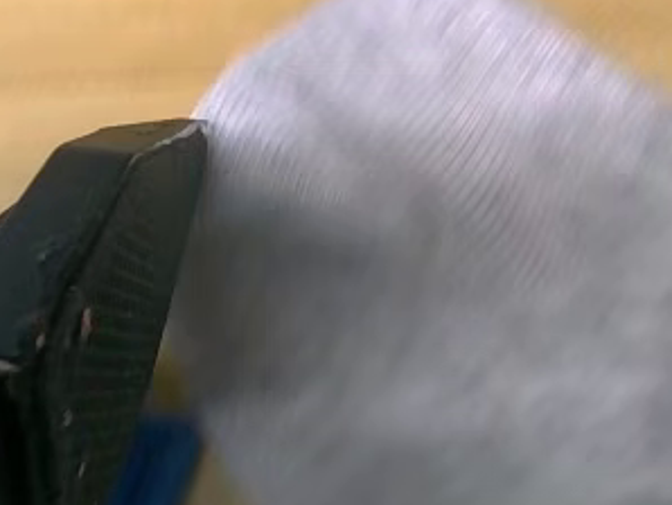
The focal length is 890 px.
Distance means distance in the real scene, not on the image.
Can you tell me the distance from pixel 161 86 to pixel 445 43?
0.133ft

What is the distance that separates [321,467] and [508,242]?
1.46 inches

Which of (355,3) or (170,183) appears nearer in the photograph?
(170,183)

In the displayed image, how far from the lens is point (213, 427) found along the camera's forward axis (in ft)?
0.367

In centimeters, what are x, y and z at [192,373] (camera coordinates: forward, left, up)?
(11.3, 1.7, -1.4)

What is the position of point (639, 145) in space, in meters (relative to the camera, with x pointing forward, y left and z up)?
(0.125, -0.044, 0.015)

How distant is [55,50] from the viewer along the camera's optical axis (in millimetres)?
127

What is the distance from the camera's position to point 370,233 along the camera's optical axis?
117 millimetres

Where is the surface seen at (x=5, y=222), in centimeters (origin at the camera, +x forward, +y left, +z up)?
(7.5, 2.7, 0.3)

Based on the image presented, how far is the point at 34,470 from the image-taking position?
0.224 ft

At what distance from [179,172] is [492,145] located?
4.7cm

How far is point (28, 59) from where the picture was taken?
4.98 inches

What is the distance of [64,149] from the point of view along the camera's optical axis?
8.5 cm

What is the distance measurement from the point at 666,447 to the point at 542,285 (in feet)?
0.086

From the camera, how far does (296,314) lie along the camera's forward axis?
0.114 metres

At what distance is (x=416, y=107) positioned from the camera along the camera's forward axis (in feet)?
0.398

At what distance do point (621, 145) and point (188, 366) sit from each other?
0.067m

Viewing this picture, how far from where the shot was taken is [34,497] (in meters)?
0.069

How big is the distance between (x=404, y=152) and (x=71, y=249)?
5.8 cm
